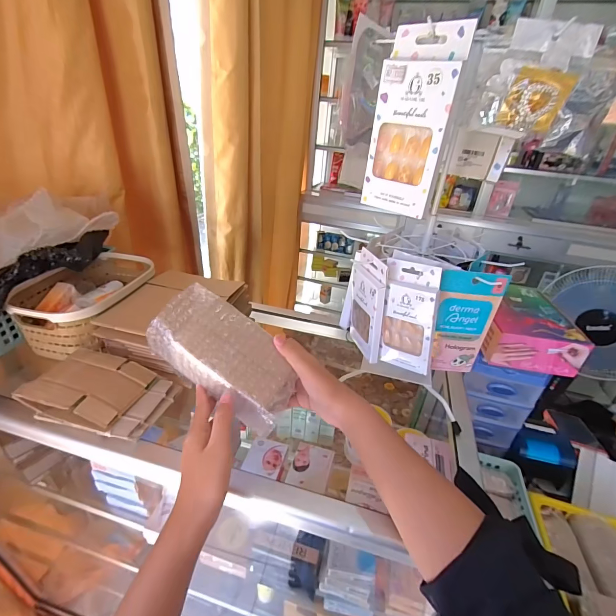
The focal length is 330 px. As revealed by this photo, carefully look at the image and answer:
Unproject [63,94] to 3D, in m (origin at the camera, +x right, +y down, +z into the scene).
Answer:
(-0.481, -0.420, 0.650)

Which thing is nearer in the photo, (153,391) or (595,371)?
(153,391)

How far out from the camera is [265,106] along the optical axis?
4.263 ft

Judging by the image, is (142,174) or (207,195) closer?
(142,174)

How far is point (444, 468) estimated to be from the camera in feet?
1.558

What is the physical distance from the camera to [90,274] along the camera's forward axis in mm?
653

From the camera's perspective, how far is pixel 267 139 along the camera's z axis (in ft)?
4.471

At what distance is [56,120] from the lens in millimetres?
670

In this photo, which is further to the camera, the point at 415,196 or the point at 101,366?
the point at 101,366

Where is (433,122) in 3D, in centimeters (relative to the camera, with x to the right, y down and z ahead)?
(10.3, -15.2, 27.1)

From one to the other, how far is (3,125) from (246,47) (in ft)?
2.241

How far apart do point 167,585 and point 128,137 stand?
0.877 meters

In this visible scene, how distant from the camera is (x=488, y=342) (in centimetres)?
56.9

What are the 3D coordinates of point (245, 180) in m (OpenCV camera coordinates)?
(-0.222, -0.453, 1.178)

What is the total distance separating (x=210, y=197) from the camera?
3.925 feet

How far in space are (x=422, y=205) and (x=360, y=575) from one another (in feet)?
1.470

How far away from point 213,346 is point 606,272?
1479 millimetres

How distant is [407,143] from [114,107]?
76.6 centimetres

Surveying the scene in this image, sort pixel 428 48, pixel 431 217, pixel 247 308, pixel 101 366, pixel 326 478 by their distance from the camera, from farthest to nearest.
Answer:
pixel 247 308 → pixel 326 478 → pixel 101 366 → pixel 431 217 → pixel 428 48

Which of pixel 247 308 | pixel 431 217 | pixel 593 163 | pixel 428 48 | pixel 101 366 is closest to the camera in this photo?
pixel 428 48

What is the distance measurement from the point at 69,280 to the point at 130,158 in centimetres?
37.9

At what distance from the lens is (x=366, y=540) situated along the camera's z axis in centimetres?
34.8

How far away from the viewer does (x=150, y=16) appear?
67.8 cm
